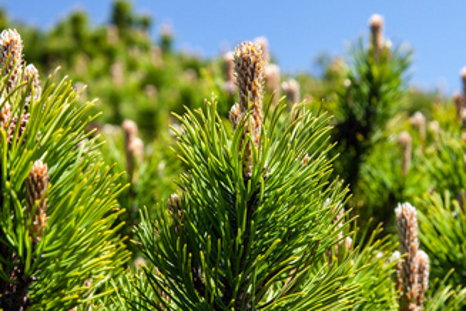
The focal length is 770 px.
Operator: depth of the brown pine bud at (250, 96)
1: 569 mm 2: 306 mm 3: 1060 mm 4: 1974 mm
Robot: 2
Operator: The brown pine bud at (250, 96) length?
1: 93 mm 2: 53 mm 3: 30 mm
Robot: 2
